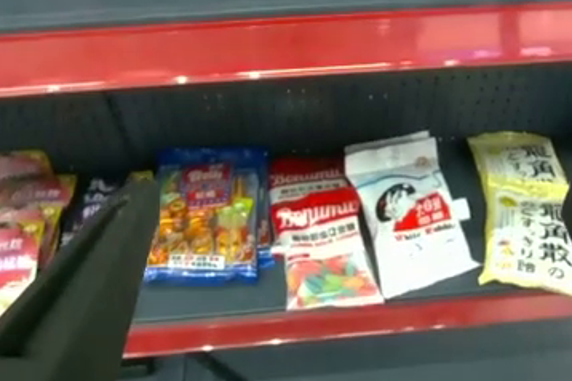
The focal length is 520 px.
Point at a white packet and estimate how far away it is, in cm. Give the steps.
Pixel: (424, 255)
Edges: (388, 146), (431, 284)
Size in the image = √((431 − 388)² + (284 − 146)²) = 145 px
True size ≈ 21.2 cm
Distance = focal length × true size ÷ size in the image = 520 × 21.2 ÷ 145 = 76.0 cm
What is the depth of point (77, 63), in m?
0.360
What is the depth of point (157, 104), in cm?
76.0
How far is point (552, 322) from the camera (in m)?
1.093
